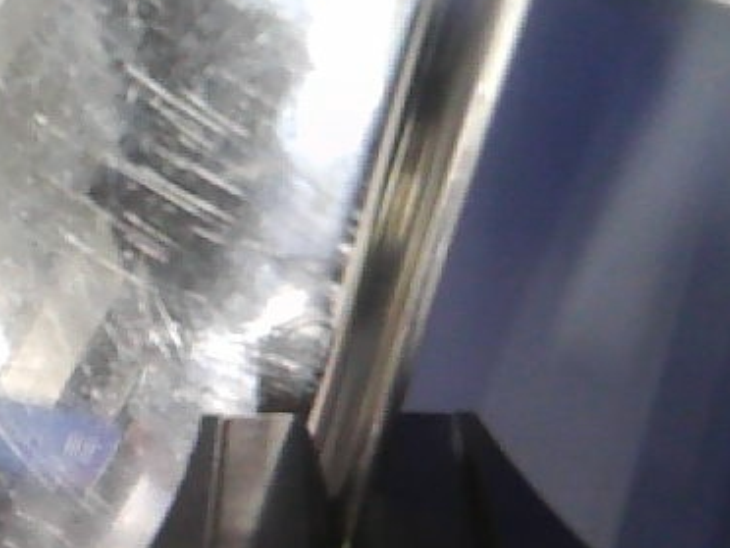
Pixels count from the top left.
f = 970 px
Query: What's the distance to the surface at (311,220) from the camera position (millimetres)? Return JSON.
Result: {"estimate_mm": 124}
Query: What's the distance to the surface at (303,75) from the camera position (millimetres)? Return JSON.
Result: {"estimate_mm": 121}
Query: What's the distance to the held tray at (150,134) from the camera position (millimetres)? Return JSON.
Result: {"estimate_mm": 130}
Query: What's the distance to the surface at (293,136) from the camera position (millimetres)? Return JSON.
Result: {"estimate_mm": 123}
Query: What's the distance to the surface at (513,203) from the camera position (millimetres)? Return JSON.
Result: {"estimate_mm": 222}
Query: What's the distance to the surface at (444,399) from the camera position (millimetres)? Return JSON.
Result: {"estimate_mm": 209}
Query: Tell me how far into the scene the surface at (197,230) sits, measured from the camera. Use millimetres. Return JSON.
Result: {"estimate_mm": 131}
